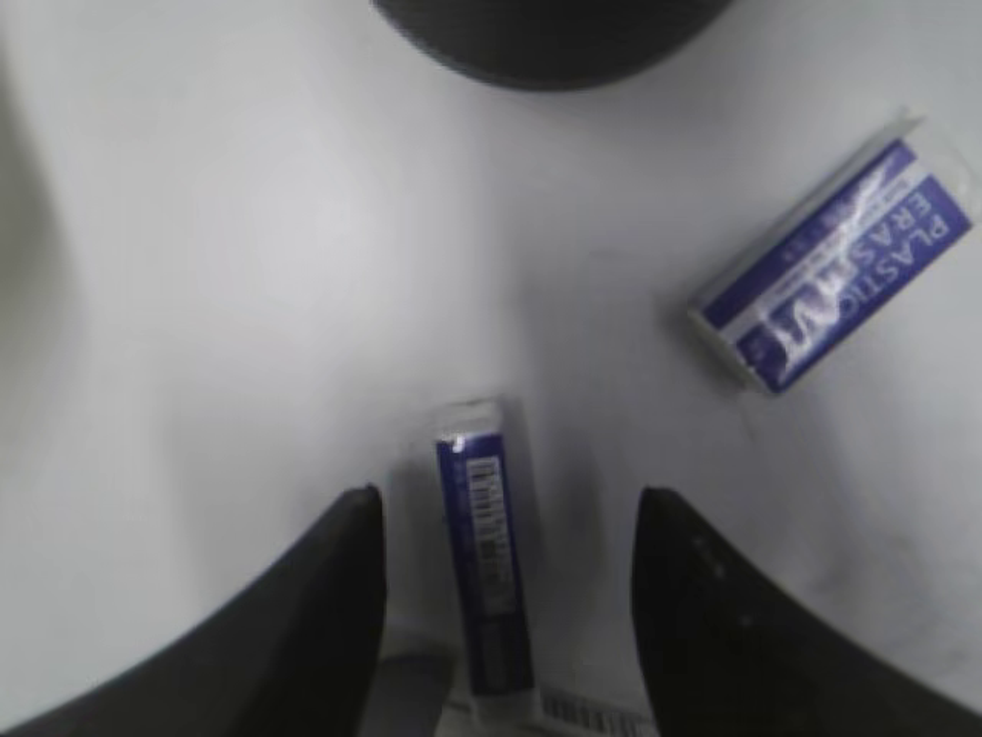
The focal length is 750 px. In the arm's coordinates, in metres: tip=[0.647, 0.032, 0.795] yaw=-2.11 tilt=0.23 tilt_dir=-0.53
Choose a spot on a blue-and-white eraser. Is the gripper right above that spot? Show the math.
Blue-and-white eraser: pixel (484, 568)
Going straight down, the gripper lands at: (508, 550)
Error right in the image: about -0.004 m
Error up in the image: about -0.003 m
Image right, in the arm's axes = (cos(yaw), sin(yaw)) = (cos(-2.11), sin(-2.11)) = (-0.513, -0.858)
Image up, in the arm's axes = (-sin(yaw), cos(yaw)) = (0.858, -0.513)
Move = error right * image right + error up * image up = -0.004 * (-0.513, -0.858) + (-0.003) * (0.858, -0.513) = (-0.001, 0.005) m
Goal = tip + move = (0.647, 0.032) + (-0.001, 0.005) = (0.646, 0.037) m
Distance to move = sqrt((-0.001)^2 + 0.005^2) = 0.005 m
Lined up (within 0.02 m)? 0.005 < 0.02, so yes
